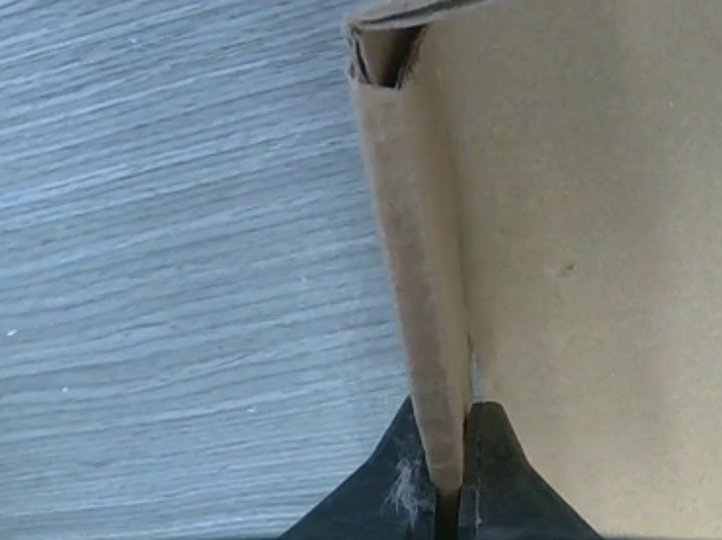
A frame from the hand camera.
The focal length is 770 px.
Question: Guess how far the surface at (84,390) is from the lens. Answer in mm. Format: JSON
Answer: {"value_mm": 231}

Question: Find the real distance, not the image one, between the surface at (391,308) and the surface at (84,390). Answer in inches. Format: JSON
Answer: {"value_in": 3.8}

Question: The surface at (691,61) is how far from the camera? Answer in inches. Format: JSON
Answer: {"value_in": 6.2}

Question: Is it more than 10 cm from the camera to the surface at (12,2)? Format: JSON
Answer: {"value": true}

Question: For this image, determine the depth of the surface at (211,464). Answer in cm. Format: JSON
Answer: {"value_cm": 22.5}

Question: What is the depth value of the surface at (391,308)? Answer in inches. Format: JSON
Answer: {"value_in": 7.8}

